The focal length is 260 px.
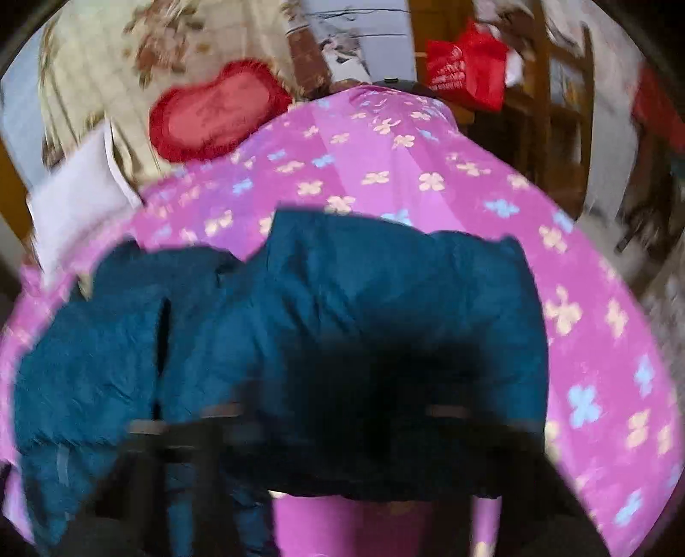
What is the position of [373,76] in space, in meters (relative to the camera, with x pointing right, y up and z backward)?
(0.154, 0.786, -0.708)

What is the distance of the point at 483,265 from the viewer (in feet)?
0.530

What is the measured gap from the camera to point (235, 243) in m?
0.293

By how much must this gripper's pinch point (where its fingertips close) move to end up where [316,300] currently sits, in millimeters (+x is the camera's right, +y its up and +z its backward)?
(-10, 32, -24)

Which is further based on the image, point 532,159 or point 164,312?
point 532,159

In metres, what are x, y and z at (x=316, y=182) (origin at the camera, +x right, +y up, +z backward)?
(-0.021, 0.153, -0.343)

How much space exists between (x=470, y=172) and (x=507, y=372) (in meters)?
0.300

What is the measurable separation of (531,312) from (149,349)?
11.54 inches

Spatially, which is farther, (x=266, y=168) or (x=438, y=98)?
(x=438, y=98)

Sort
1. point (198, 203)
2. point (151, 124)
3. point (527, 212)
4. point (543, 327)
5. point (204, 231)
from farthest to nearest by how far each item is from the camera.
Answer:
point (151, 124), point (198, 203), point (204, 231), point (527, 212), point (543, 327)

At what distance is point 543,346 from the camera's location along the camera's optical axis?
5.05 inches

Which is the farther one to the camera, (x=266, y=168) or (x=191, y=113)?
(x=191, y=113)

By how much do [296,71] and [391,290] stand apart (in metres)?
0.748

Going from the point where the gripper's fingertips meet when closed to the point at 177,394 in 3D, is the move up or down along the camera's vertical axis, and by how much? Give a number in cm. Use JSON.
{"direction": "down", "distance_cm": 3.9}

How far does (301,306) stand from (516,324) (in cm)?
13.8

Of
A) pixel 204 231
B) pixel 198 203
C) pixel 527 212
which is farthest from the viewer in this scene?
pixel 198 203

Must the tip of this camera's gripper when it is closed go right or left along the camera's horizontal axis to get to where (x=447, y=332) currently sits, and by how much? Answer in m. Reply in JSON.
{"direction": "right", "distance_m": 0.070}

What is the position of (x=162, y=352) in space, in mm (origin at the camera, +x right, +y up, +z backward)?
(-141, -50, -183)

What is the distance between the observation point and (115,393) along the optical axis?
158 millimetres

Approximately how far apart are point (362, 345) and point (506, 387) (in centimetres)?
9.2

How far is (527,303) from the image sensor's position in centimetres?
14.4

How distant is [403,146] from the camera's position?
34.2cm

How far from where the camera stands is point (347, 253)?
0.536ft

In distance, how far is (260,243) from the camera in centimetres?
28.6

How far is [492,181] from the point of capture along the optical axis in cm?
28.9

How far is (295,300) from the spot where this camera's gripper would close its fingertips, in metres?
0.045

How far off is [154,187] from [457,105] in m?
0.980
